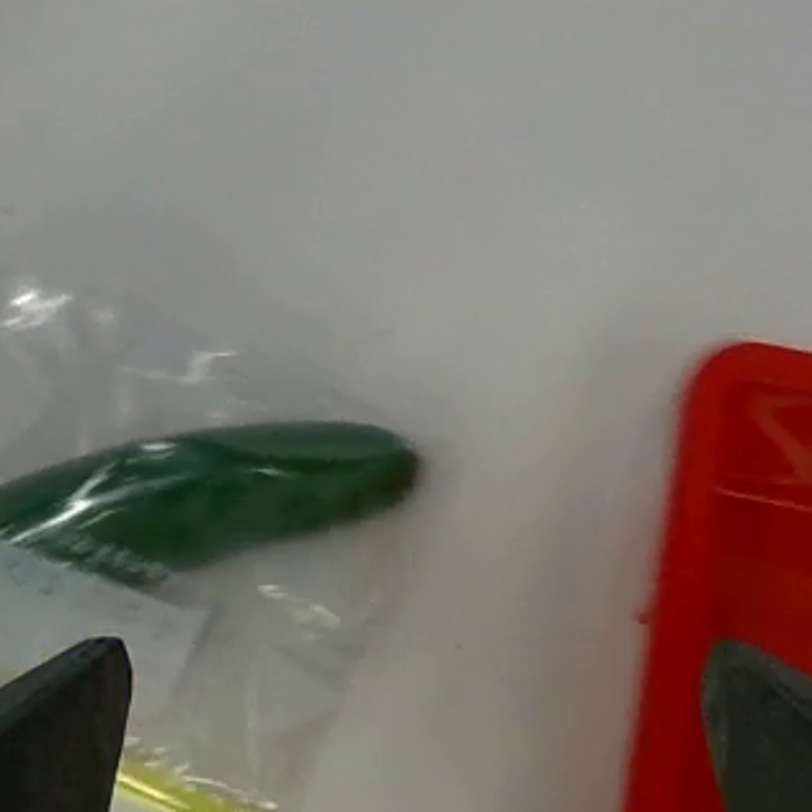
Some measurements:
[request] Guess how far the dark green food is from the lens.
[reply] 337 millimetres.
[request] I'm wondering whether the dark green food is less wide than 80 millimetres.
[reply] Yes.
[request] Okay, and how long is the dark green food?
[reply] 133 millimetres.
